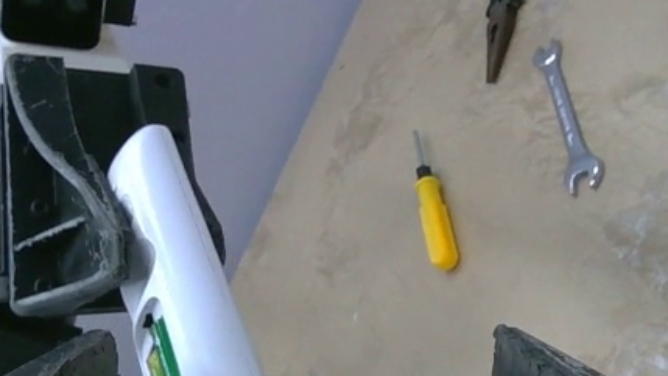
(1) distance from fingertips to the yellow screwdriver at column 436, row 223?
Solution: 345 millimeters.
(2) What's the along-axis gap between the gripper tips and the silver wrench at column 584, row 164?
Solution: 216 millimeters.
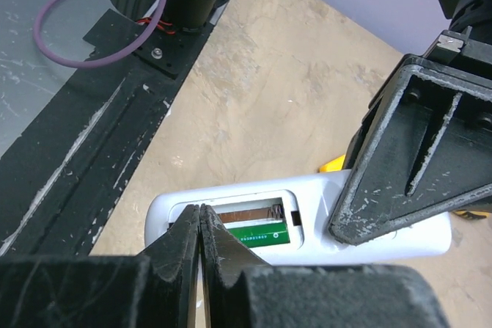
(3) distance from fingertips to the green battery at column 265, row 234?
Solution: 32 millimeters.
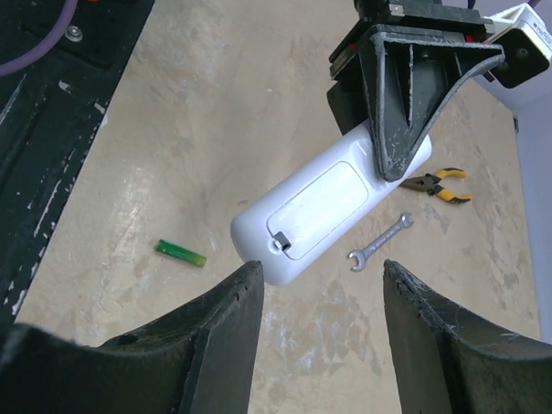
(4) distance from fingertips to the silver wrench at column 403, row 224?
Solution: 396 millimeters.
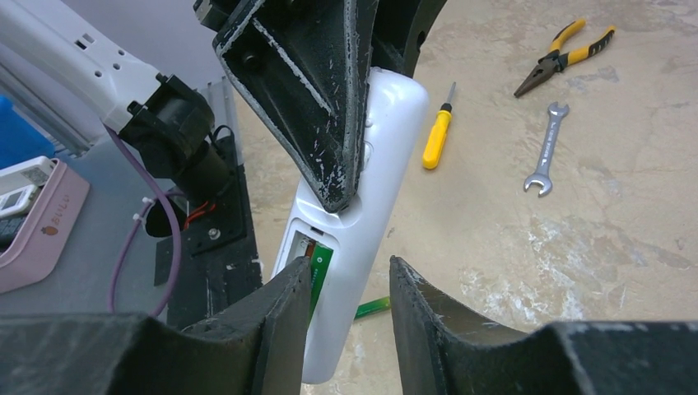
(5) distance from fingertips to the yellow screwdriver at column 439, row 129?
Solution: 301 millimeters.
